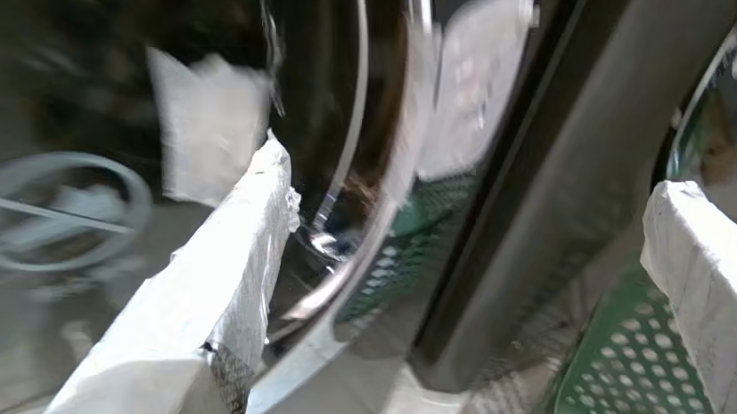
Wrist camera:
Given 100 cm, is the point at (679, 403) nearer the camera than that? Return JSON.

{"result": true}

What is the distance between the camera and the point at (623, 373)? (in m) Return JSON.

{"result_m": 0.642}

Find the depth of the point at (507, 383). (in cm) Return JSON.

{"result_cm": 78.4}

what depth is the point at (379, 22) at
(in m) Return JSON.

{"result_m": 0.286}

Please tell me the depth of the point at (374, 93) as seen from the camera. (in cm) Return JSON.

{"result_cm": 31.6}

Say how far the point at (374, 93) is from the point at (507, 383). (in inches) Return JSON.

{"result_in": 23.2}

